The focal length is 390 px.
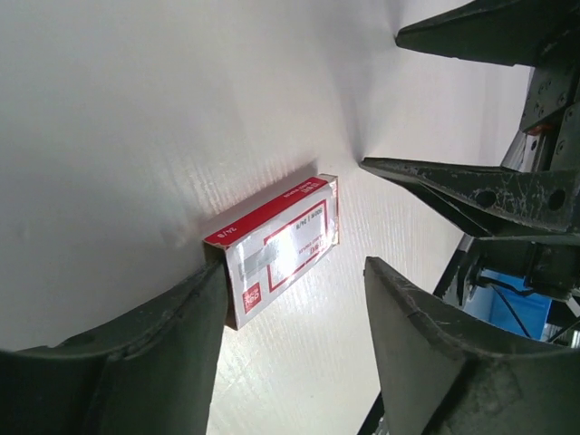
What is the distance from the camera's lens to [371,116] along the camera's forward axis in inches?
8.85

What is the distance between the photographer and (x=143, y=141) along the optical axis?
0.116 metres

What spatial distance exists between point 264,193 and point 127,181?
0.205 feet

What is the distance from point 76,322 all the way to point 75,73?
0.221 ft

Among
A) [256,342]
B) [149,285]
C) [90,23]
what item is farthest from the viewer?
[256,342]

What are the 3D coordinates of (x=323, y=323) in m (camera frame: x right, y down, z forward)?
(0.020, 0.065, 0.236)

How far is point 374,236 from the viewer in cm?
26.9

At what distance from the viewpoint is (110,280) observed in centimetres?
11.7

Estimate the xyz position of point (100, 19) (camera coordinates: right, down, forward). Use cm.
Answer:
(-4.8, -5.0, 9.9)

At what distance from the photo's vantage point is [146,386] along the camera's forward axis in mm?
70

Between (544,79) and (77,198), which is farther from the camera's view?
(544,79)

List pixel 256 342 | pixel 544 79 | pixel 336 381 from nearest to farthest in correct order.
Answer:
pixel 256 342
pixel 544 79
pixel 336 381

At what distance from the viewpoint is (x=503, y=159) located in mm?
615

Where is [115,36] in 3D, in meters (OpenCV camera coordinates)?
(-0.046, -0.047, 0.103)

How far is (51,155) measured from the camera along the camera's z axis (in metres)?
0.097

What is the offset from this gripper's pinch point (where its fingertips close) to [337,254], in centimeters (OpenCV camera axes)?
(2.6, 0.3, 8.1)

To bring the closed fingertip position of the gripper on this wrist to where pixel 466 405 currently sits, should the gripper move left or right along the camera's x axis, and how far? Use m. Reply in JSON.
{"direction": "right", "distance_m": 0.025}

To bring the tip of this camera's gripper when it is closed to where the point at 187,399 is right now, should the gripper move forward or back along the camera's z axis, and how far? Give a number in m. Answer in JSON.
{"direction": "back", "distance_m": 0.055}

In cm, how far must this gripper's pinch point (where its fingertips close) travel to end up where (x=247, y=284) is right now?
2.1

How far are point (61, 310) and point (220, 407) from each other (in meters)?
0.095

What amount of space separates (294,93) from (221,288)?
87mm

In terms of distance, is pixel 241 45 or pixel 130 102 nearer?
pixel 130 102

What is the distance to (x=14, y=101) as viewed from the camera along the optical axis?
8.9 cm

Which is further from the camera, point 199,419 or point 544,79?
point 544,79

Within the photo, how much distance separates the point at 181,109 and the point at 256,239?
0.055m

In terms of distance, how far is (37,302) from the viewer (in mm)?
102

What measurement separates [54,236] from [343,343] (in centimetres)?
20.8
